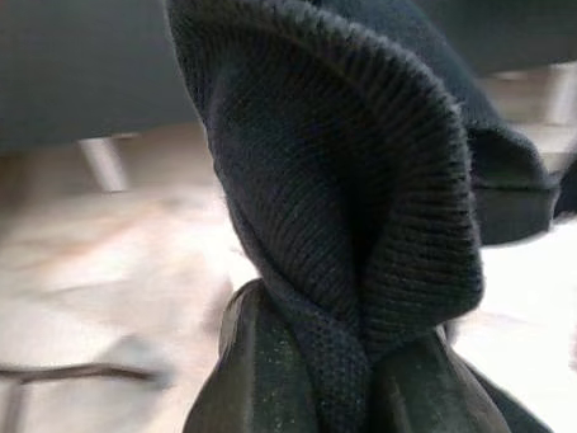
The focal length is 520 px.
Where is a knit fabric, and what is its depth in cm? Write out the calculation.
Position in the image: (339, 140)
Opposite edges: (256, 264), (471, 202)
Span in the image = √((471 - 256)² + (264 - 202)²) = 224 px
Physical span ≈ 2.9 cm
Depth = focal length × physical span / span in the image = 520 × 2.9 / 224 = 6.7 cm
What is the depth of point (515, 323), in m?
0.902
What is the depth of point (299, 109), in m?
0.066
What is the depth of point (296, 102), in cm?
6.6
